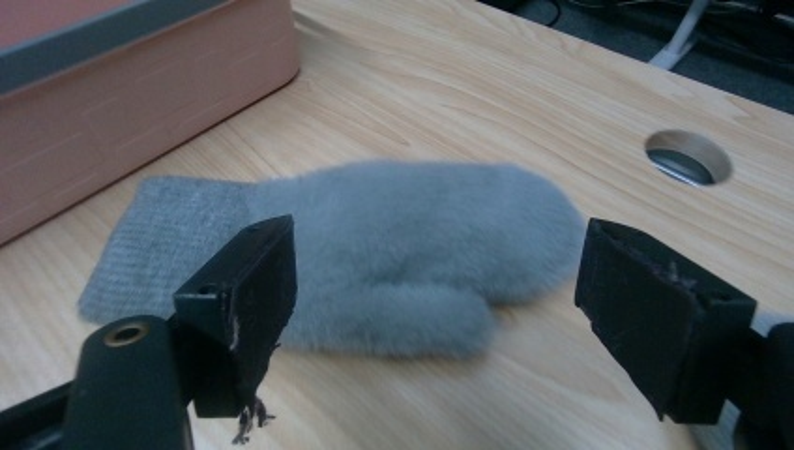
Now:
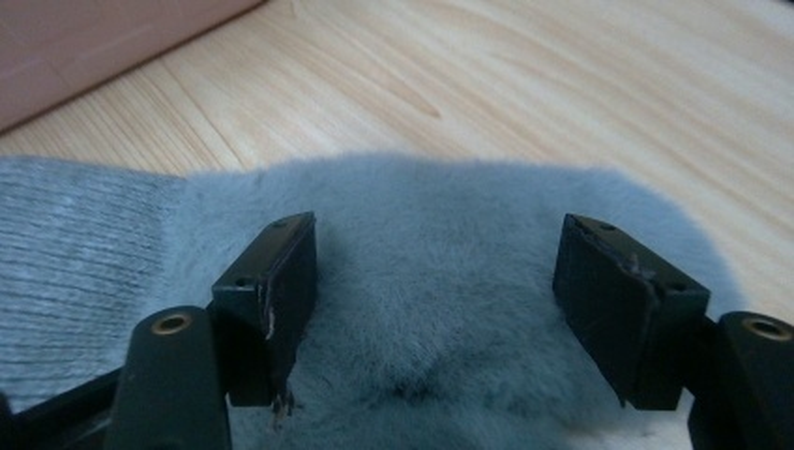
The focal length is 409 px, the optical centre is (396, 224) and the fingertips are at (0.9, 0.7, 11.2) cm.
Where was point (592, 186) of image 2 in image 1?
[497, 173]
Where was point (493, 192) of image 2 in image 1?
[440, 182]
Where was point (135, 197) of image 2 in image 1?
[231, 193]
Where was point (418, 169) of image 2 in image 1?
[395, 173]
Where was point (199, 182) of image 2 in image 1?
[265, 184]
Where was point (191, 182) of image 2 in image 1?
[261, 184]
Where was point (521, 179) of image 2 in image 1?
[453, 172]
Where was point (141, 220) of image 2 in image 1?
[236, 203]
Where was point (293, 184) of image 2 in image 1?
[321, 180]
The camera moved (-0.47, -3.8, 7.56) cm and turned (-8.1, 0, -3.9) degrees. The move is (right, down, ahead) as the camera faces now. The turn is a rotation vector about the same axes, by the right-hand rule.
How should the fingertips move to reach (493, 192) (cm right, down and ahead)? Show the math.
Same point in image 1: (440, 182)
Lens distortion: small
With the camera's turn undone = (440, 182) rotated by (8.1, 0, 3.9) degrees = (446, 126)
Parallax in y = 126 - 192 = -66 px
Pixels from centre = 126 - 224 = -98 px
Depth = (focal length * move down - pixels from centre * move ahead) / parallax = (409 * (-3.8) - (-98) * 7.56) / (-66) = (-1554.2 - (-740.88)) / (-66) = -813.32 / (-66) = 12.3 cm
Right of the camera = (x - centre x) * depth / focal length = (493 - 396) * 12.3 / 409 = 2.9 cm
Down from the camera = (y - centre y) * depth / focal length = (192 - 224) * 12.3 / 409 = -1.0 cm
Offset = (right, down, depth) - fingertips = (2.9, -1.0, 12.3) - (0.9, 0.7, 11.2) = (2.0, -1.7, 1.1) cm
Between the fingers? no
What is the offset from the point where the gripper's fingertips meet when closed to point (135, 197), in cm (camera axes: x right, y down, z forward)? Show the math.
Same point in image 1: (231, 193)
Lens distortion: small
With the camera's turn undone = (231, 193) rotated by (8.1, 0, 3.9) degrees = (232, 122)
Parallax in x = 232 - 135 = 97 px
Pixels from centre = 232 - 396 = -164 px
Depth = (focal length * move right - pixels from centre * move ahead) / parallax = (409 * (-0.47) - (-164) * 7.56) / 97 = (-192.23 - (-1239.84)) / 97 = 1047.61 / 97 = 10.8 cm
Right of the camera = (x - centre x) * depth / focal length = (135 - 396) * 10.8 / 409 = -6.9 cm
Down from the camera = (y - centre y) * depth / focal length = (197 - 224) * 10.8 / 409 = -0.7 cm
Offset = (right, down, depth) - fingertips = (-6.9, -0.7, 10.8) - (0.9, 0.7, 11.2) = (-7.8, -1.4, -0.4) cm
Between the fingers? no
